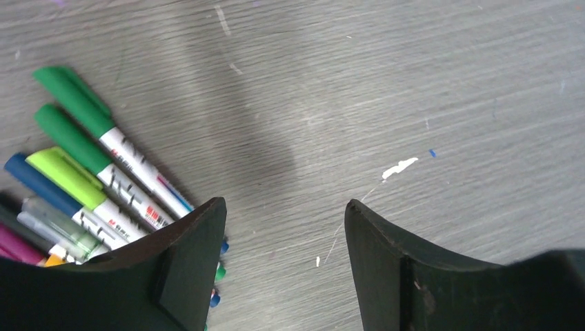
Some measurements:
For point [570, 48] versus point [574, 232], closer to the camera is point [570, 48].
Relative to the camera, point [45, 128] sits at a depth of 15.4 cm.
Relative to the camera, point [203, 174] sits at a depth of 18.7 cm.
